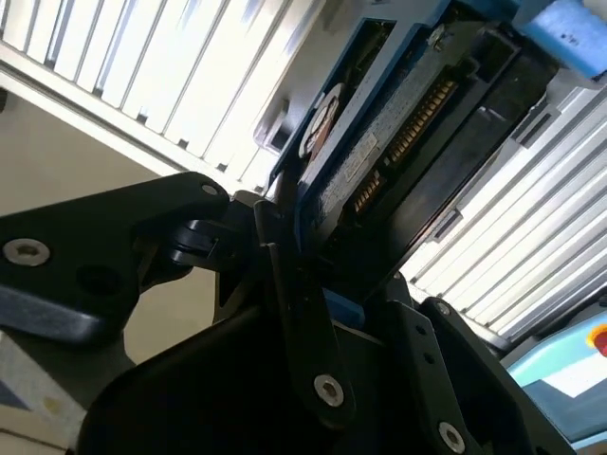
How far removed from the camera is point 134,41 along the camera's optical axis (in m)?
0.31

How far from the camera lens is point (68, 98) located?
33.5 centimetres

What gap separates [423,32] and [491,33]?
1.25 inches

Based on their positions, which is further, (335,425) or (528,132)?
(528,132)

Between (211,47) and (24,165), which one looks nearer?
(211,47)

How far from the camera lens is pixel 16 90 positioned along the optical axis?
0.33 meters

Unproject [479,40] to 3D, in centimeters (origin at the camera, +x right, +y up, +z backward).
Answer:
(4.3, 4.5, -9.0)

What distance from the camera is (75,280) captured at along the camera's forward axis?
6.5 cm

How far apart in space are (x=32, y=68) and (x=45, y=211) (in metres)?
0.34

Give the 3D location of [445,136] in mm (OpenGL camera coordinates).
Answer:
(37, 23, -98)

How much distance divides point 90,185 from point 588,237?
4.596 feet

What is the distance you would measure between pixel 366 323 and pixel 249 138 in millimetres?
265

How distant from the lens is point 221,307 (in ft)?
0.35

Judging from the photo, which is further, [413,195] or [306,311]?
[413,195]

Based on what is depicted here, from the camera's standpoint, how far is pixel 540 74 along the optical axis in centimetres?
8.7

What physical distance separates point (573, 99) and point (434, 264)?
195mm

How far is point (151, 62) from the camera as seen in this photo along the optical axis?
0.32 m

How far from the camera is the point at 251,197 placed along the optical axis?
0.13 m

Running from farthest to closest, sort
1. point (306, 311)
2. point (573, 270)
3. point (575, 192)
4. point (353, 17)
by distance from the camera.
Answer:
point (573, 270)
point (575, 192)
point (353, 17)
point (306, 311)

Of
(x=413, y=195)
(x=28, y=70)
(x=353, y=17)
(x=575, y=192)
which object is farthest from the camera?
(x=575, y=192)

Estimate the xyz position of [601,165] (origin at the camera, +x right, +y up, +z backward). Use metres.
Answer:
(0.274, 0.055, -0.340)

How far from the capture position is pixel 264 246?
0.10 metres

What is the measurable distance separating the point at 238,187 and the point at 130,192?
28.0cm
